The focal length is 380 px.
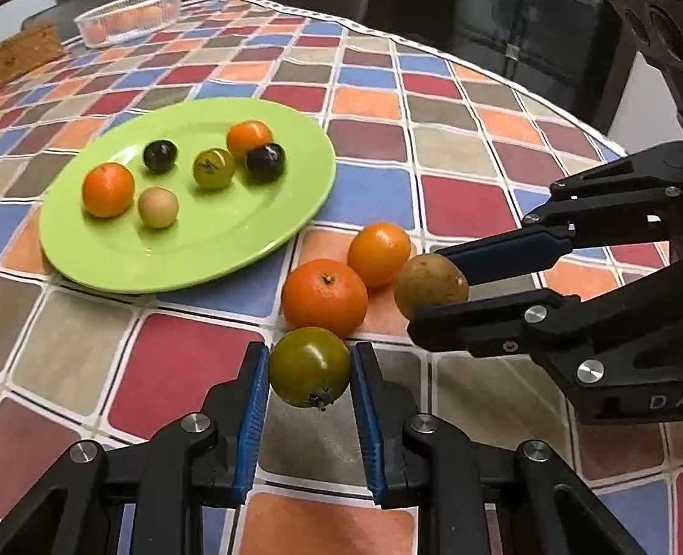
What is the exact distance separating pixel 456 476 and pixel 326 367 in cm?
6.0

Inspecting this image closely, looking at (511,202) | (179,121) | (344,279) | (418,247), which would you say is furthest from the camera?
(179,121)

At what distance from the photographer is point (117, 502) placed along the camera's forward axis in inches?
2.37

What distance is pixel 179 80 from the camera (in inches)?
15.56

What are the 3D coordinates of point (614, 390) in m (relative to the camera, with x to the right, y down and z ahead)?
(0.064, 0.027, 0.068)

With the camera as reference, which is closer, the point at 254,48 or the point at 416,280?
the point at 416,280

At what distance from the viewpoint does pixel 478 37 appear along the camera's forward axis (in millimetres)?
1193

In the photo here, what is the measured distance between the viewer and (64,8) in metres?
0.71

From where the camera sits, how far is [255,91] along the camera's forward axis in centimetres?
36.6

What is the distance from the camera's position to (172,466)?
6.4 cm

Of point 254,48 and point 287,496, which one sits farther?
point 254,48

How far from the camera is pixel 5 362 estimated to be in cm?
15.5

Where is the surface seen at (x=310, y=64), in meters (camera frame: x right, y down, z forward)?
(-0.035, -0.269, 0.424)

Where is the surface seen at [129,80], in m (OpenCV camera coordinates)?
(-0.288, -0.271, 0.409)

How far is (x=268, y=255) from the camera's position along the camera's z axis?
0.712 feet

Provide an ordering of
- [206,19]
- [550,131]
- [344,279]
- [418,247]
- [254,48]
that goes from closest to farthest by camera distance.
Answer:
[344,279] < [418,247] < [550,131] < [254,48] < [206,19]

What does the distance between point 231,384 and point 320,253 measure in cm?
13.0

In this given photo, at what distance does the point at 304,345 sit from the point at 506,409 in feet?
0.37

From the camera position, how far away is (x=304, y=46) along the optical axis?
48.1 centimetres

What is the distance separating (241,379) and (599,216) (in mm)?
140

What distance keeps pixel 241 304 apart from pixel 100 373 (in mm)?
86

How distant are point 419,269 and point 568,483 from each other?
0.307 feet

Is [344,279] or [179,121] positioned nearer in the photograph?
[344,279]
